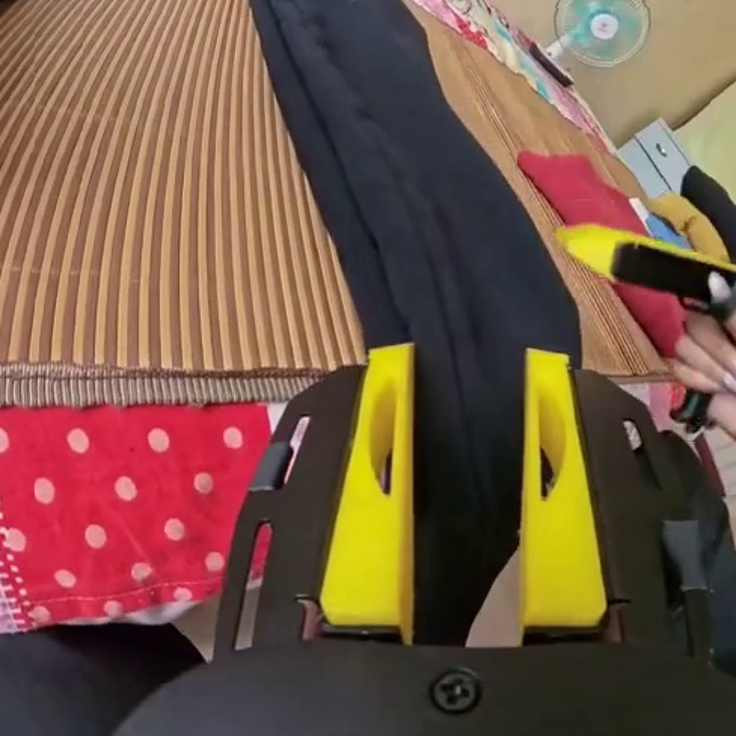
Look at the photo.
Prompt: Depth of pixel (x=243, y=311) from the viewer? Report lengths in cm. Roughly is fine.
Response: That's 22 cm.

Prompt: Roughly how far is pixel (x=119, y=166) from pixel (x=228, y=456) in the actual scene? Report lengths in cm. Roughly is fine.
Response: Approximately 17 cm.

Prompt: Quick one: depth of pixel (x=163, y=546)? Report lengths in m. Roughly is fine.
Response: The depth is 0.17 m.

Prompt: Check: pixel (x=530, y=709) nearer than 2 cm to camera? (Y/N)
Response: N

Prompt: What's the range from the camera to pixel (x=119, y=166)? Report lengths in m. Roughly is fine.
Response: That's 0.21 m.

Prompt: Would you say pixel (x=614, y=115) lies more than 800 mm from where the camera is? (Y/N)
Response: Y

